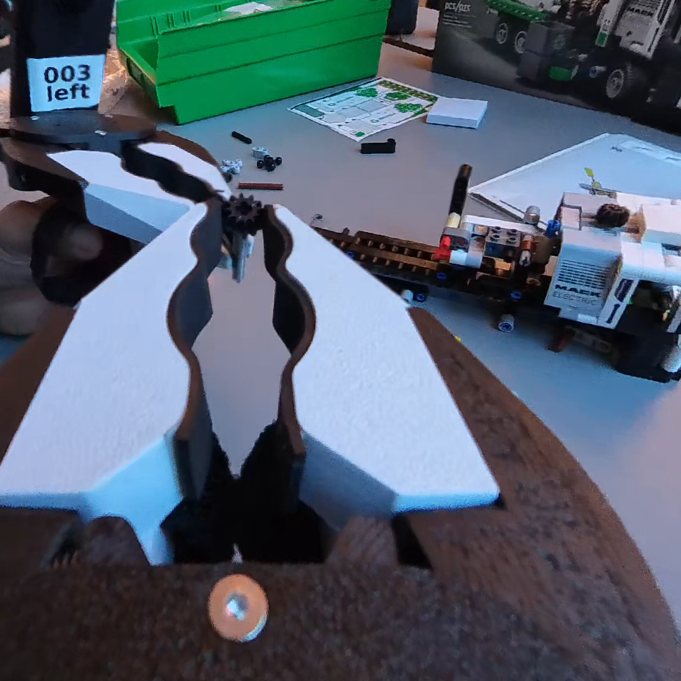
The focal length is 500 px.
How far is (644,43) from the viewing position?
0.465m

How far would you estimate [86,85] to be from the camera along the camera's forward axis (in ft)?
0.735

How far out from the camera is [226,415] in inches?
10.16

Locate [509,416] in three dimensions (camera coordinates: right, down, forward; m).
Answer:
(0.023, 0.010, 0.083)

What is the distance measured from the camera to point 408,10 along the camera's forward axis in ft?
2.269

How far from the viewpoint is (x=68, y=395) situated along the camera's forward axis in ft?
0.238

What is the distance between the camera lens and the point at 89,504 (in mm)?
62

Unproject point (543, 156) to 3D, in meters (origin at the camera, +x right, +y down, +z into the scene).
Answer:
(0.169, -0.164, 0.455)

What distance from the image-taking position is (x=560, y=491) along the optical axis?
74 mm

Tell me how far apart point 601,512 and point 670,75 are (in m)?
0.534

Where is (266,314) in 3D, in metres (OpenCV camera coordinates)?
(-0.050, -0.018, 0.309)

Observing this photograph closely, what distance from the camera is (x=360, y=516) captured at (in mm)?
72

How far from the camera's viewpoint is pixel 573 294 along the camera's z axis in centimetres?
27.0
